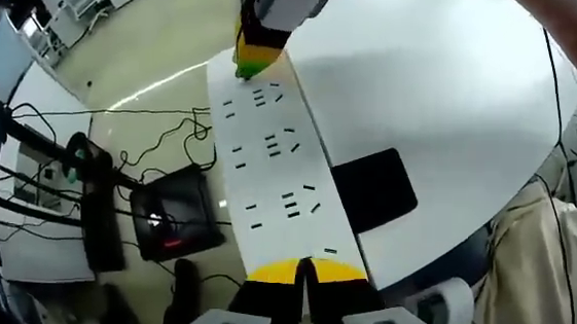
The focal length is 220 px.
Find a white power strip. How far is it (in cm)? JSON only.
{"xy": [288, 215], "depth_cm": 13.2}
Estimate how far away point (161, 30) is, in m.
1.28
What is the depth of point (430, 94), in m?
0.18
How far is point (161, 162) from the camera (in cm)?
92.8
